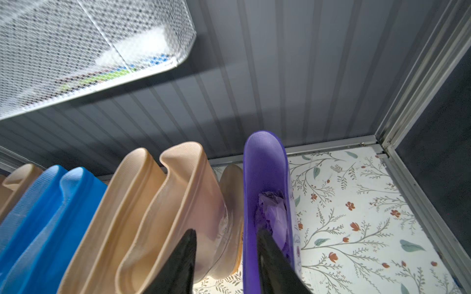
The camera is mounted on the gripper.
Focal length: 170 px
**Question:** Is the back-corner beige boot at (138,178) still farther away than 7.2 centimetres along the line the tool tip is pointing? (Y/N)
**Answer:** Y.

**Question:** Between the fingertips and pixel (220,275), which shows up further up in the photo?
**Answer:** The fingertips.

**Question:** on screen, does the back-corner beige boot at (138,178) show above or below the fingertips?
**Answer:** Above.

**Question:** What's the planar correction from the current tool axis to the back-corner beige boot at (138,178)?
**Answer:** Left 11.8 centimetres, then down 4.4 centimetres.

